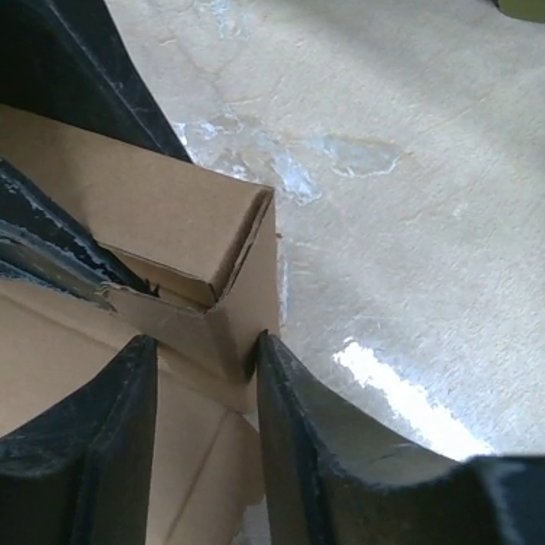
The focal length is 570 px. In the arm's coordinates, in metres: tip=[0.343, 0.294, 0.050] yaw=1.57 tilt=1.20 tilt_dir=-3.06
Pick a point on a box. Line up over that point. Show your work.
Box: at (215, 312)
Where the gripper would land: (206, 345)
Error right in the picture ≈ 0.011 m
Error up in the picture ≈ -0.001 m
Picture right, in the arm's axes = (cos(yaw), sin(yaw)) = (cos(1.57), sin(1.57)) = (0.001, 1.000)
Picture up, in the arm's axes = (-sin(yaw), cos(yaw)) = (-1.000, 0.001)
Move = error right × picture right + error up × picture up = 0.011 × (0.001, 1.000) + (-0.001) × (-1.000, 0.001) = (0.001, 0.011) m
Target = tip + move = (0.343, 0.294) + (0.001, 0.011) = (0.344, 0.305) m
Length of the move = √(0.001² + 0.011²) = 0.011 m
Lined up already (within 0.02 m)? 0.011 < 0.02, so yes
